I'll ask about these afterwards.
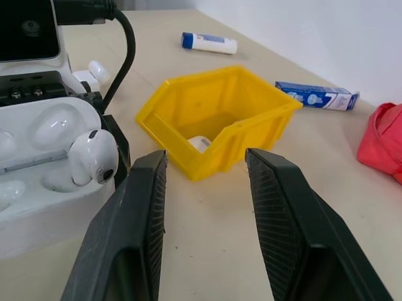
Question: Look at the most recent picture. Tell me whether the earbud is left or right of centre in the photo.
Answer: Left.

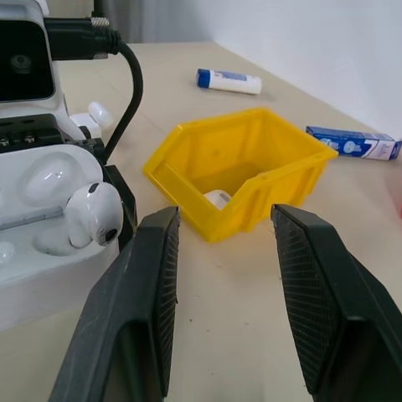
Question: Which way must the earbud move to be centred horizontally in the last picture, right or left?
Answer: Right.

